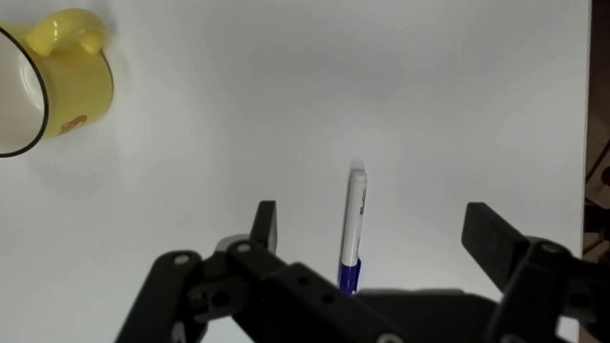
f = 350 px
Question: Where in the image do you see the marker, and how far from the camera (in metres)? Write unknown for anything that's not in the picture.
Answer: (355, 219), 0.323 m

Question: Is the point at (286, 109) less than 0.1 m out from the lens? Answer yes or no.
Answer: no

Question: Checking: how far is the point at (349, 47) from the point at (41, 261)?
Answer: 0.398 m

